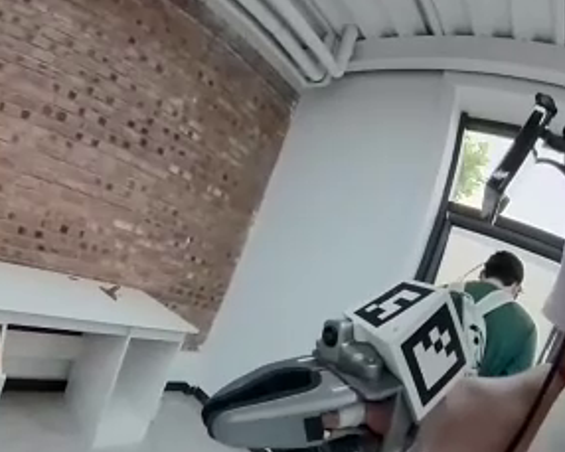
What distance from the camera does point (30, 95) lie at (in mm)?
1073

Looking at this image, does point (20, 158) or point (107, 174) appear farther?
point (107, 174)

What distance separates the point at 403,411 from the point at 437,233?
2.010 meters

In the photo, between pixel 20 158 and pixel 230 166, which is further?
pixel 230 166

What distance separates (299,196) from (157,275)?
116.1 centimetres

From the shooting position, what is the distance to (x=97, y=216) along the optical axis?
4.621ft

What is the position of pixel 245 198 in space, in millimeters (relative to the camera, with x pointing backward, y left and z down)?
(-2290, 261, -207)

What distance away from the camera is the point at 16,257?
42.01 inches

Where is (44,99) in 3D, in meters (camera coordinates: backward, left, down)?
(-1.129, 1.021, -0.685)

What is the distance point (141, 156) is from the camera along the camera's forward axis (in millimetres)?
1581

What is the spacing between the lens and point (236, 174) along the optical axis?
2.174 metres

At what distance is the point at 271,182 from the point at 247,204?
28.5 cm

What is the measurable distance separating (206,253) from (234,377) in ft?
3.145

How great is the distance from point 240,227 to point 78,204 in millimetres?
1217

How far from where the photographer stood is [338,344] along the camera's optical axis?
22.3 centimetres

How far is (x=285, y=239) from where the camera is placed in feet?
7.354

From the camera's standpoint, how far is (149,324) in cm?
112.4

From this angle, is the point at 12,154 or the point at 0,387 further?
the point at 12,154

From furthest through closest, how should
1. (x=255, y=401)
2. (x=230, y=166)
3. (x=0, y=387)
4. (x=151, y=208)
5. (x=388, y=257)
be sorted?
(x=230, y=166), (x=388, y=257), (x=151, y=208), (x=0, y=387), (x=255, y=401)

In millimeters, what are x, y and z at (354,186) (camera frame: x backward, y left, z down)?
(-2120, -469, -260)

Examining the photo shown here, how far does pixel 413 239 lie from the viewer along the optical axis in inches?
72.26

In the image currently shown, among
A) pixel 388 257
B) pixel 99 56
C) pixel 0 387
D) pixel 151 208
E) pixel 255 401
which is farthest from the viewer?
pixel 388 257

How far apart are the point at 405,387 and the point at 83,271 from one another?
65.11 inches
